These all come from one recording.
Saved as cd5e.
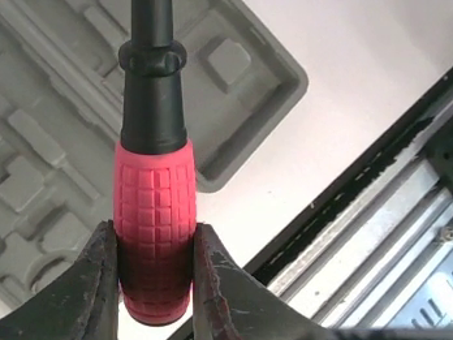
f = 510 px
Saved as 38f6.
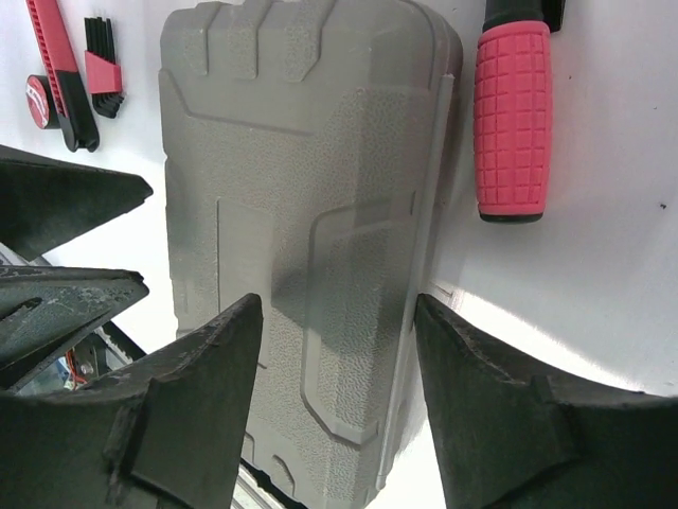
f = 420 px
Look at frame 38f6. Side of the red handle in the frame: right.
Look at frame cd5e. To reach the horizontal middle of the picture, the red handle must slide right.
